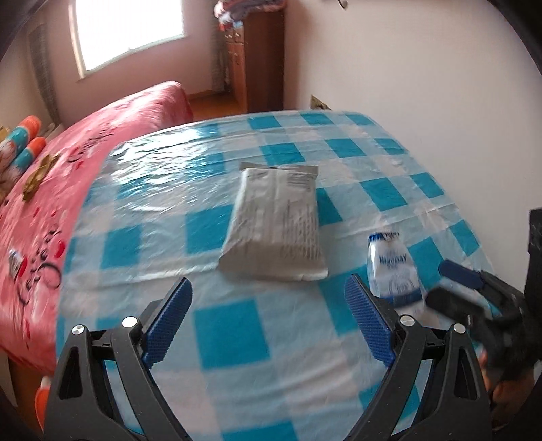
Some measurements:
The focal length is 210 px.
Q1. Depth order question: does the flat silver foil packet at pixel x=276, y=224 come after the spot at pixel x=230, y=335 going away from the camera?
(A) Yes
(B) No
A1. A

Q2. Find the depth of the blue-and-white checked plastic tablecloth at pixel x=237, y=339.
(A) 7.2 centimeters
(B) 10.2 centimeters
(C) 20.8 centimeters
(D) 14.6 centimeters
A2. D

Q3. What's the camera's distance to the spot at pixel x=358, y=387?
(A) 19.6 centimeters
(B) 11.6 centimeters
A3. B

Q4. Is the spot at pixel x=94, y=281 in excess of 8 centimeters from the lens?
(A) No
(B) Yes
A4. B

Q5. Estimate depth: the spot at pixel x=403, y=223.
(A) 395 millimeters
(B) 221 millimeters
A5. B

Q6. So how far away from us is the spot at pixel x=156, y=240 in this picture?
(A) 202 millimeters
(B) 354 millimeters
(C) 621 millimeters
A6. A

